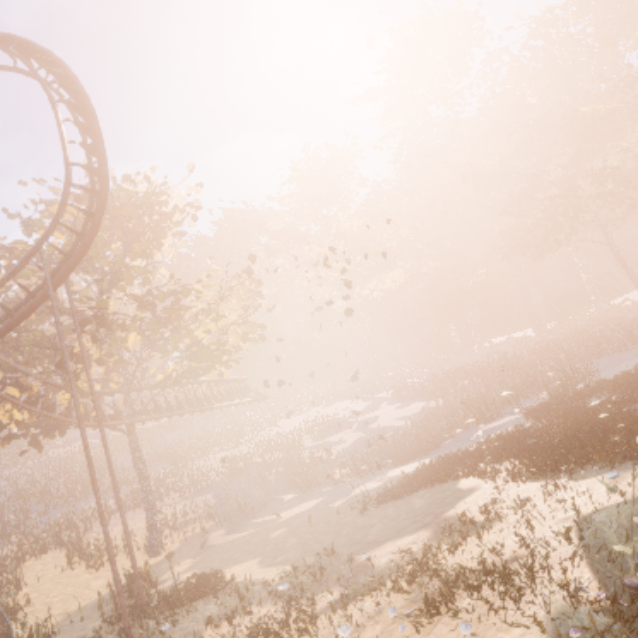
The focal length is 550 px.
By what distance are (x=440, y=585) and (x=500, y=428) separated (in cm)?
1775

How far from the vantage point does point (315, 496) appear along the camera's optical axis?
30.1m

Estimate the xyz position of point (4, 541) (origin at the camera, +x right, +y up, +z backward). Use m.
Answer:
(-21.27, -14.62, -38.27)

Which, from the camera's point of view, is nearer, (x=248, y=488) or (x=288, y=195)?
(x=248, y=488)

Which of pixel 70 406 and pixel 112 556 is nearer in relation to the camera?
pixel 112 556

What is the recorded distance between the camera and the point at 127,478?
46034 millimetres

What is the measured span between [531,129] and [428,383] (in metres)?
28.0

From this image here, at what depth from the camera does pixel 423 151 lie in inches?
2180

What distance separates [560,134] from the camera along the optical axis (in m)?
51.0

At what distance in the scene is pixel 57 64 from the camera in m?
19.5

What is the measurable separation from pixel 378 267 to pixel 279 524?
35893mm

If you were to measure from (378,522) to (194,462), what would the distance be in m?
32.7

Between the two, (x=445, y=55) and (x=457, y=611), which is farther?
(x=445, y=55)

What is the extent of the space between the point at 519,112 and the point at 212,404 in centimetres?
4263

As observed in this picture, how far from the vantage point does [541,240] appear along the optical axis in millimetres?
53670

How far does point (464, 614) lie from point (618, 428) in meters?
8.20

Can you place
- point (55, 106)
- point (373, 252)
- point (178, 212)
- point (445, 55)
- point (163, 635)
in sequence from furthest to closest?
1. point (445, 55)
2. point (373, 252)
3. point (178, 212)
4. point (55, 106)
5. point (163, 635)

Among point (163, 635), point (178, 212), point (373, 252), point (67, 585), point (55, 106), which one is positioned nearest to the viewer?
point (163, 635)

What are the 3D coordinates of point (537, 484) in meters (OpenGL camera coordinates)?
(5.62, -4.14, -15.44)

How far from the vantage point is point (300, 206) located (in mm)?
58612

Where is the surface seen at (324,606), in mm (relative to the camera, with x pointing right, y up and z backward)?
(56, -6763, -14475)

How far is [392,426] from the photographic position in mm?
41075

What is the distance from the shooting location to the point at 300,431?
45121 mm
